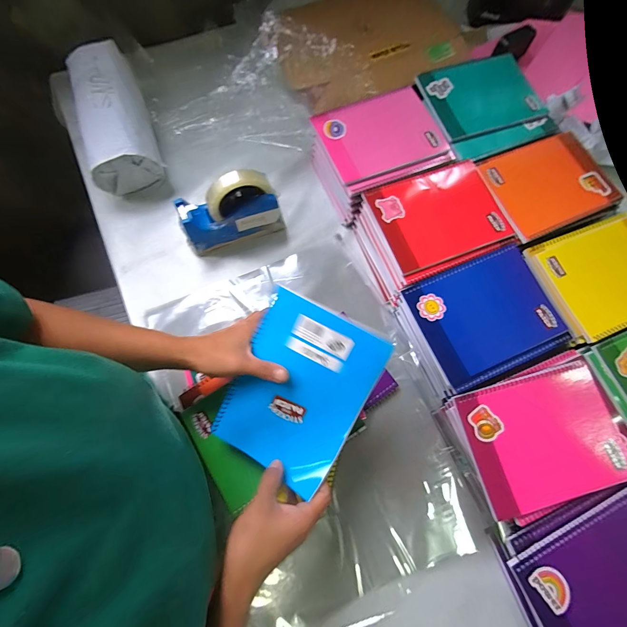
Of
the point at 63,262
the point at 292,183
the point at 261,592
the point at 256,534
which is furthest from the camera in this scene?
the point at 63,262

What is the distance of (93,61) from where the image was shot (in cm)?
51.6

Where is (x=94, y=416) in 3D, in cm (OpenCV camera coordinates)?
(-15.5, 7.3, 21.6)

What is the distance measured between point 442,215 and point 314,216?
0.710 feet

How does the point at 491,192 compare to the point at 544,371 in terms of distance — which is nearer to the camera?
the point at 544,371

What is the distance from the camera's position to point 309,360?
343mm

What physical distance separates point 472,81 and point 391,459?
0.66 m

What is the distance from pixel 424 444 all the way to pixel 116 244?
0.59 meters

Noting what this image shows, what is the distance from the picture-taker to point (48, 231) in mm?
1088

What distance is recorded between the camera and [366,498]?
1.434ft

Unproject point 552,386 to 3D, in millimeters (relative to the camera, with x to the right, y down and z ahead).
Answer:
(317, 96, 403)

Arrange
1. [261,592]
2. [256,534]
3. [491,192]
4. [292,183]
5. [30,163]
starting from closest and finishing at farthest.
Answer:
[256,534]
[261,592]
[491,192]
[292,183]
[30,163]

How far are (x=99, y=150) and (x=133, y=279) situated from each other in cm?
20.5

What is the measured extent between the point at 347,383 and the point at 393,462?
0.19 metres

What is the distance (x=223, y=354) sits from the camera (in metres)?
0.33

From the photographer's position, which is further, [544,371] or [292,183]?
[292,183]

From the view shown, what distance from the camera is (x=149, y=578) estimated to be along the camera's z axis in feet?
0.62

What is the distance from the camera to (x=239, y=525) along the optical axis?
0.29 meters

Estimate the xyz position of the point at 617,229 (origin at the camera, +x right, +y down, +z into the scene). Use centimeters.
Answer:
(47.8, -13.3, 47.8)

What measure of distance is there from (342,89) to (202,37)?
1.191 feet

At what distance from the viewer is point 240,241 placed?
1.730 ft

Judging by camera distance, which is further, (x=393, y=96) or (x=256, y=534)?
(x=393, y=96)

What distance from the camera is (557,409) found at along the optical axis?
0.40 m
